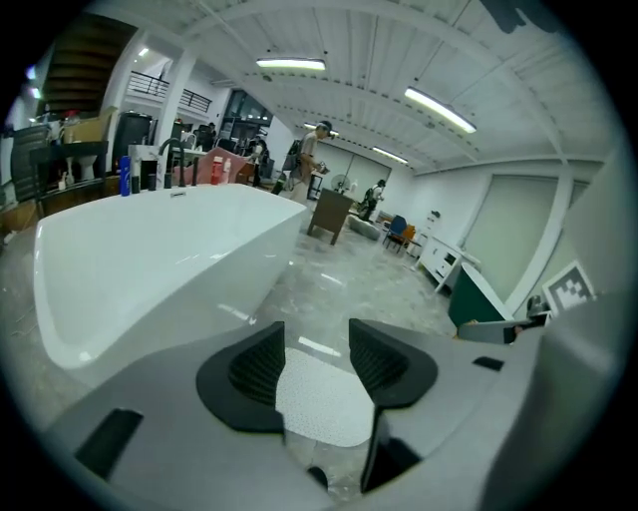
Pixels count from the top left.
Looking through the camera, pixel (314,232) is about 2.55 m away.
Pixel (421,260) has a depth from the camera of 2.79 m.
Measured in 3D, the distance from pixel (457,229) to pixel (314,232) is 3.08 m.
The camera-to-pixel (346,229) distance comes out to 3.58 m.
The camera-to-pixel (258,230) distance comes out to 0.55 m.
